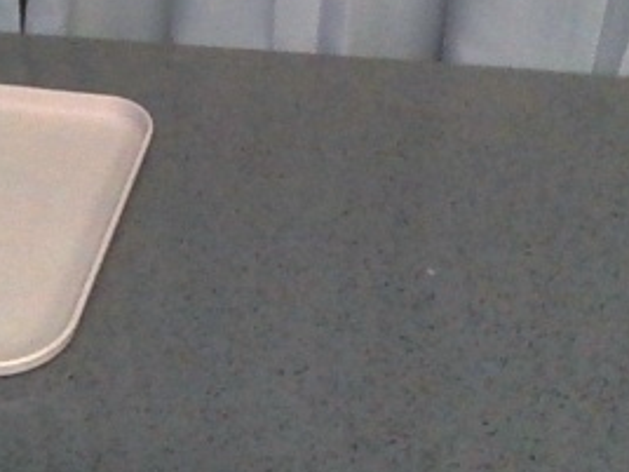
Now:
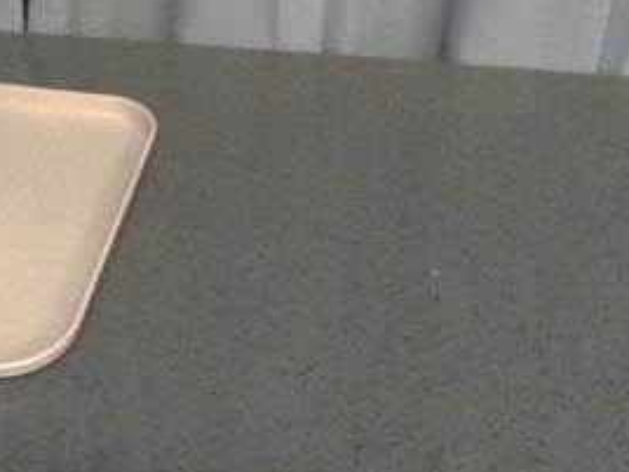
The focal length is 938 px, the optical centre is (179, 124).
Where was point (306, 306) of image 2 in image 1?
[302, 305]
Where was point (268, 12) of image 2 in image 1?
[265, 13]
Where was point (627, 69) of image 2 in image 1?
[623, 68]
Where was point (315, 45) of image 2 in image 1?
[312, 46]
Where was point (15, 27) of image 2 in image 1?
[12, 28]
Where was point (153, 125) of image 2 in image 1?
[150, 125]
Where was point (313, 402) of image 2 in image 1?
[309, 401]
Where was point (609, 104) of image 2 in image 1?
[605, 103]
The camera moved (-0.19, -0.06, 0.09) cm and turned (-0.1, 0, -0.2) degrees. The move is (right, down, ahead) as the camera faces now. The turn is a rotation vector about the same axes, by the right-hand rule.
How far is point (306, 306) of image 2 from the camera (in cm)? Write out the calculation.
Same point in image 1: (302, 305)
Lens distortion: small
Without the rotation = (302, 305) rotated by (0.1, 0, 0.2) degrees = (301, 304)
Disparity in x = 301 - 306 = -5 px, too small to triangulate
Depth ~ 44.7 cm
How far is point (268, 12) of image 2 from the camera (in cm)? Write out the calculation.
Same point in image 1: (265, 13)
Lens distortion: small
Without the rotation = (265, 13) rotated by (0.1, 0, 0.2) degrees = (265, 12)
Disparity in x = 265 - 268 = -3 px, too small to triangulate
Depth ~ 65.3 cm
